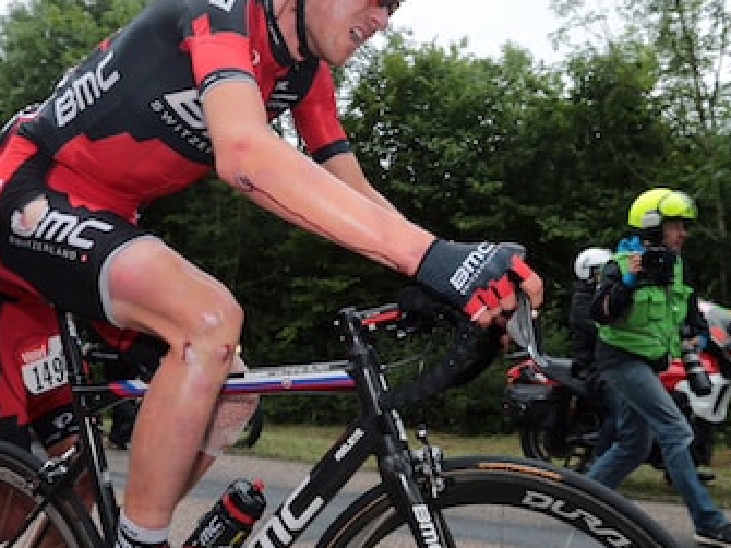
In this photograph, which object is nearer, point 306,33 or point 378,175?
point 306,33

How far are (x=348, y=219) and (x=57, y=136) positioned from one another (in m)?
0.97

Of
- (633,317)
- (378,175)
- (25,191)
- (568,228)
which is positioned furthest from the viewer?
(378,175)

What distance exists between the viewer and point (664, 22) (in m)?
14.5

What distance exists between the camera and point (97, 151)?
7.16ft

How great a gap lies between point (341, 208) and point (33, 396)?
1.37 metres

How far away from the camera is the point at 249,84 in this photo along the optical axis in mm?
1878

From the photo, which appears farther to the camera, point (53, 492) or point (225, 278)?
point (225, 278)

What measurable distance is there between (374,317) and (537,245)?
14028 mm

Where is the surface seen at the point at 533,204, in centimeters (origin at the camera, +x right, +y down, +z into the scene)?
(305, -127, 1572)

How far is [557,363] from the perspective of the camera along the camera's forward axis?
7265 millimetres

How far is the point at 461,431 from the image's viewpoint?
1282 cm

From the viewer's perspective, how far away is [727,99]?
14238 mm

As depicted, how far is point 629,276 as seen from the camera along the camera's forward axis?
5347 mm

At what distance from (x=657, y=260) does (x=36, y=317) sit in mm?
4016

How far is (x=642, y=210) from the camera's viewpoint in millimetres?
5602

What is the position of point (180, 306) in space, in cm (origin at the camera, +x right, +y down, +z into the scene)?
(-43, 7, 188)

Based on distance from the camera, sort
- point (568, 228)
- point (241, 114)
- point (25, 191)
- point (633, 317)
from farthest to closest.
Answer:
point (568, 228)
point (633, 317)
point (25, 191)
point (241, 114)

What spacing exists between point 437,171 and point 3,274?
14654 mm

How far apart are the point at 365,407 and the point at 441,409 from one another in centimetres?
1152

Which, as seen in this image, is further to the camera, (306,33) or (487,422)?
(487,422)

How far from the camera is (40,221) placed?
2071mm

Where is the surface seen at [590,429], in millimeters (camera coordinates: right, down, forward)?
(1952, 1361, 7465)
